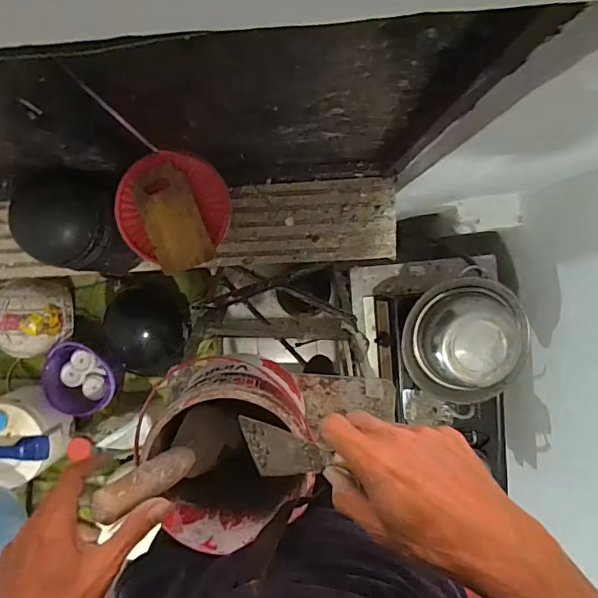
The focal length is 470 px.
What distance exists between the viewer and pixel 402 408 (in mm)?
1560

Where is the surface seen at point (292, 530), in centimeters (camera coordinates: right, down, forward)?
(-0.7, 22.4, 46.2)

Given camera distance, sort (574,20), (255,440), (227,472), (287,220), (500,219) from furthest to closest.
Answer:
1. (500,219)
2. (287,220)
3. (227,472)
4. (574,20)
5. (255,440)

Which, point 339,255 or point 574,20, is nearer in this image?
point 574,20

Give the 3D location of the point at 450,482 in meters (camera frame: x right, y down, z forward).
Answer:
(0.100, 0.121, 0.320)

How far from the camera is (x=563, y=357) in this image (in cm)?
148.4

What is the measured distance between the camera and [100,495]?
16.26 inches

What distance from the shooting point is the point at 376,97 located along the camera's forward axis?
2.712 feet

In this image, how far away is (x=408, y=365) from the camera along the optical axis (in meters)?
1.444

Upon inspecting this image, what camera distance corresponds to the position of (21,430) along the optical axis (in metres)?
1.415

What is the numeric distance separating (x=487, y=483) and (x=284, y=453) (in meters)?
0.182

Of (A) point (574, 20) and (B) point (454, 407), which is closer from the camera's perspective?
(A) point (574, 20)

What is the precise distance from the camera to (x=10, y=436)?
1.409m

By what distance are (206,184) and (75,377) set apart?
877 mm

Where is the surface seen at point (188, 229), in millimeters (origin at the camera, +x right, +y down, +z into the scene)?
(-257, -163, 1087)

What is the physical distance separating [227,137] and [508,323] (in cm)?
90.9

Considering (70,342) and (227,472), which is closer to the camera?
(227,472)

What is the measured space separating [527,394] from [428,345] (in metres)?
0.498

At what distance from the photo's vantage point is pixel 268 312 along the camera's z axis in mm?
2419

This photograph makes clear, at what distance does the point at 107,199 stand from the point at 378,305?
0.914 meters

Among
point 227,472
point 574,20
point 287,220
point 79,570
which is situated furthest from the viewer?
point 287,220

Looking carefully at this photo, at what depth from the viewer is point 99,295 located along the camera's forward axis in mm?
1628

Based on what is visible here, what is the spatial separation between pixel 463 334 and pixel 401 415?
35.9 cm
